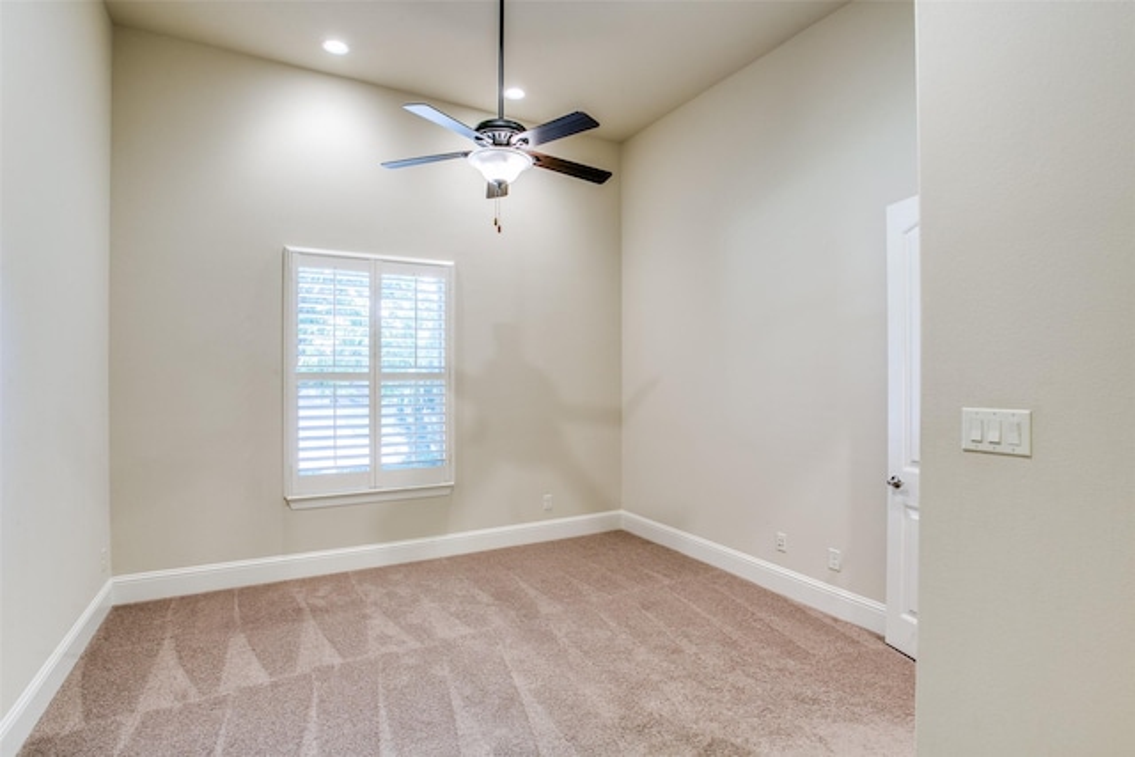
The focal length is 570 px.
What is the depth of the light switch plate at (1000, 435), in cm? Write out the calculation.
Edge pixels: (961, 430), (1031, 433)
Actual span ≈ 19.4 cm
Span in pixels = sqrt((1031 - 961)^2 + (433 - 430)^2) = 70 px
Depth = focal length * actual span / span in pixels = 570 * 19.4 / 70 = 158.0 cm
